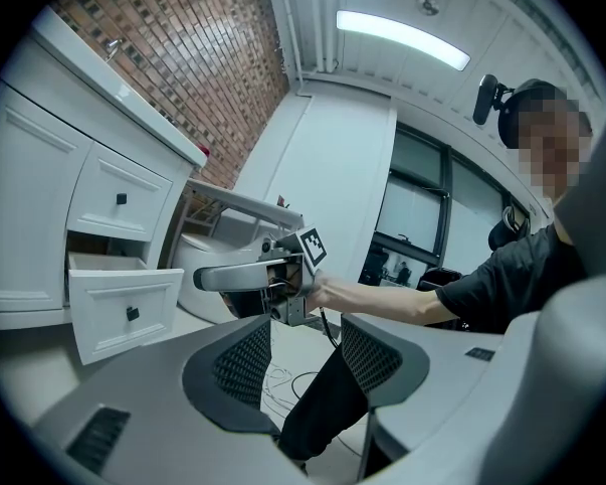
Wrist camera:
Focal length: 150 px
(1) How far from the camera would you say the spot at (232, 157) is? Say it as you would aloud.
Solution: one hundred twenty-two centimetres
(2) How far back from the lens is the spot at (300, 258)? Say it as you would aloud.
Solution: twenty-two centimetres
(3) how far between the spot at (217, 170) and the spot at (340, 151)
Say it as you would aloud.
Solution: one hundred thirteen centimetres
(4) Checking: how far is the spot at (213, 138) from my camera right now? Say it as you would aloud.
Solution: ninety-four centimetres
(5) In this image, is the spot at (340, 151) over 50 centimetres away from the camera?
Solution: yes
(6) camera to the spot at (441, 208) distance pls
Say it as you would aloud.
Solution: one hundred forty-five centimetres
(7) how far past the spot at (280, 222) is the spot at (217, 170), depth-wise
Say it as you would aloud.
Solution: twenty-seven centimetres
